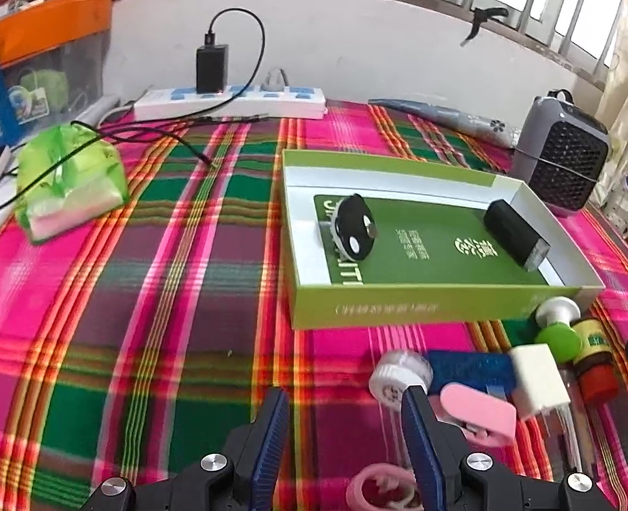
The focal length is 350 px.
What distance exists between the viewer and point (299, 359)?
0.17 metres

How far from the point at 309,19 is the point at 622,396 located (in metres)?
0.68

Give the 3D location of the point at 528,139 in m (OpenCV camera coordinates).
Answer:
(0.221, -0.132, 0.301)

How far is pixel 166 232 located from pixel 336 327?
0.464 feet

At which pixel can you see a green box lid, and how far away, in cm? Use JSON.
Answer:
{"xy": [433, 308], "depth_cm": 18.3}

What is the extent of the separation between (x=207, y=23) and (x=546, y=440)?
71.4 cm

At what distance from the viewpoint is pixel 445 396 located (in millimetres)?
136

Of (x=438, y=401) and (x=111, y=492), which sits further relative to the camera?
(x=438, y=401)

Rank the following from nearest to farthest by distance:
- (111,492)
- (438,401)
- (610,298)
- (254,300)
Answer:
(111,492)
(438,401)
(254,300)
(610,298)

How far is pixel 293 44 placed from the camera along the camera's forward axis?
0.55 meters

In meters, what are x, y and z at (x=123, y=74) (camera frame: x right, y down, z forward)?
(-0.368, -0.361, 0.526)

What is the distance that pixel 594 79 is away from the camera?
57.3cm

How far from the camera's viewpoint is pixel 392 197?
0.29m

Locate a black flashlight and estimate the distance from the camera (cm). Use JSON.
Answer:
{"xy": [516, 234], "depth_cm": 24.9}

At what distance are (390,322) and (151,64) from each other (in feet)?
2.09

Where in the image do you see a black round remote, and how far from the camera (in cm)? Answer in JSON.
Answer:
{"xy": [355, 229], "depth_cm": 21.9}

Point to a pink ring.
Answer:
(383, 495)

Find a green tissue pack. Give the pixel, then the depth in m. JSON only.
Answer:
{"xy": [69, 184], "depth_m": 0.207}

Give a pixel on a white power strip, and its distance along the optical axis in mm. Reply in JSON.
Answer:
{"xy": [236, 107], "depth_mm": 408}

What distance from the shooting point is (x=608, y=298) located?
0.24 meters

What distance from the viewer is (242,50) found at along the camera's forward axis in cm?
54.4

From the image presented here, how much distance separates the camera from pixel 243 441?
8.1cm

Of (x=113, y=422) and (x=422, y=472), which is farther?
(x=113, y=422)
